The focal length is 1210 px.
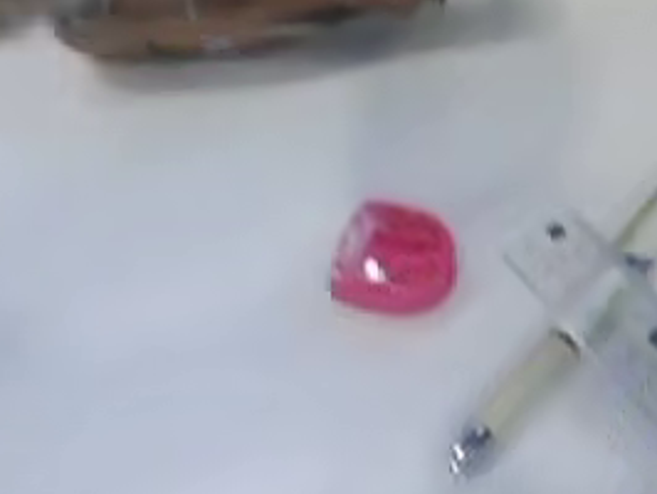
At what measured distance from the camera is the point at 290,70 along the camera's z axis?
1.568 feet

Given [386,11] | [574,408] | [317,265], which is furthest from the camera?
[386,11]

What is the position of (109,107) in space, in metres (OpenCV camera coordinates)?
(-0.087, -0.055, 0.480)

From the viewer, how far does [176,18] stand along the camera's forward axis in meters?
0.458

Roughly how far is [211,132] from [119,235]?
0.182 feet

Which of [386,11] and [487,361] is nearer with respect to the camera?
[487,361]

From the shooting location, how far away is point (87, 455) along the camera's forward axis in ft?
1.297

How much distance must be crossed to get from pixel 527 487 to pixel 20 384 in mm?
175

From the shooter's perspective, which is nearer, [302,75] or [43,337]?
[43,337]

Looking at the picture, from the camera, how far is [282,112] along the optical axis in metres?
0.466

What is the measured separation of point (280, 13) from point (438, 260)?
0.407ft

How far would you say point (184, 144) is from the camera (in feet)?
1.522

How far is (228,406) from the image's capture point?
39.7 centimetres

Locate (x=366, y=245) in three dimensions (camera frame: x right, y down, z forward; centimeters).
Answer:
(1.3, 0.0, 40.4)

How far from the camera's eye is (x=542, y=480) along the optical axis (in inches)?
14.41

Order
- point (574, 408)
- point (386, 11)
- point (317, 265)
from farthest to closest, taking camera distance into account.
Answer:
1. point (386, 11)
2. point (317, 265)
3. point (574, 408)

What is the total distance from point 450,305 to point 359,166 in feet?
0.233

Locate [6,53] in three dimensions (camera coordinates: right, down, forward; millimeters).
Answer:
(-135, -81, 506)

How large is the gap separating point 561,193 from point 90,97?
191 millimetres

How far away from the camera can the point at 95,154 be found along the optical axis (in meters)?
0.468

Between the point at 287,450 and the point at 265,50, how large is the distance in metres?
0.176

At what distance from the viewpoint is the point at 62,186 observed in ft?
1.515

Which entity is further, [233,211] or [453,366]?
[233,211]
